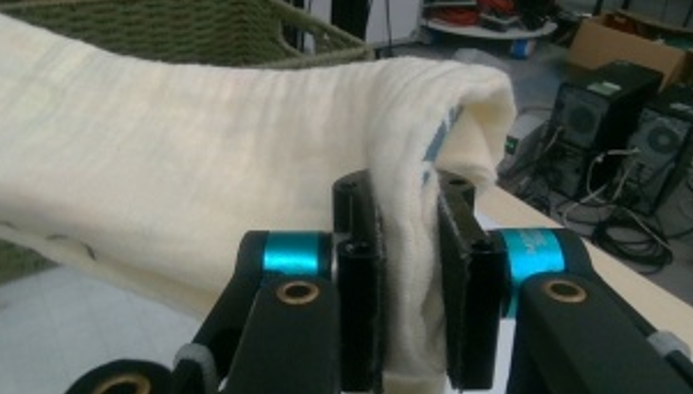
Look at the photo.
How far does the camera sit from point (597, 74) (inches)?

Its depth is about 62.7in.

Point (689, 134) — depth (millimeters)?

Close to 1423mm.

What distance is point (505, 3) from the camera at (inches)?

The depth is 105.9in.

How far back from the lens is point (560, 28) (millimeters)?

I'd estimate 2988mm.

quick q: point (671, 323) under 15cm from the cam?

No

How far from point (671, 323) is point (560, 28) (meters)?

Close to 3.030m.

